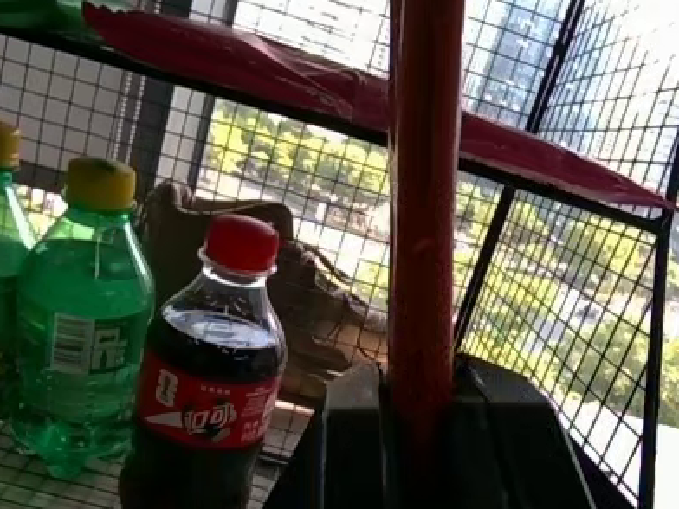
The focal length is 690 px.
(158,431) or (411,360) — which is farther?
(158,431)

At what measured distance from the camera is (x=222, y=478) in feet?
0.97

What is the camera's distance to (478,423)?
73 mm

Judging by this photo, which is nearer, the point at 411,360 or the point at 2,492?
the point at 411,360

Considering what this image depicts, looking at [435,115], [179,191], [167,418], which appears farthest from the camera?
[179,191]

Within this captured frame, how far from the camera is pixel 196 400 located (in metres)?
0.28

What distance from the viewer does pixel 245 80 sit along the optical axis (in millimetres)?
181

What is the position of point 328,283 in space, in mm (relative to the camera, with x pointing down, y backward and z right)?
(21, -493, -8)

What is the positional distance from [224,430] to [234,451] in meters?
0.01

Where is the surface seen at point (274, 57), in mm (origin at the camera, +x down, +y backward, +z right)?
(-49, -179, -16)

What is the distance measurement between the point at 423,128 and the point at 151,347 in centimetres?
23.7

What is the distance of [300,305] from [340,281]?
1.44 inches

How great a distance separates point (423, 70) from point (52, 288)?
0.27 metres

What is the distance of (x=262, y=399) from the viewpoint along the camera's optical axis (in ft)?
0.97

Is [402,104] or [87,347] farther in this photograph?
[87,347]

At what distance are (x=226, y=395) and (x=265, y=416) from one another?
0.091 feet

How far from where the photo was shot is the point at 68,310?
0.31 meters

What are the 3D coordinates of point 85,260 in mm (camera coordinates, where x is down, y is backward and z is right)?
(3, -312, -115)

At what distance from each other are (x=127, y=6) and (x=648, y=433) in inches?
7.35

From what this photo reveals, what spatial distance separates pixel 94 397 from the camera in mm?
322

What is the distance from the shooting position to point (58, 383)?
315mm

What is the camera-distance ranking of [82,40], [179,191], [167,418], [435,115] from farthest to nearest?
[179,191] → [167,418] → [82,40] → [435,115]

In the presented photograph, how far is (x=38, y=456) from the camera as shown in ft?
1.13
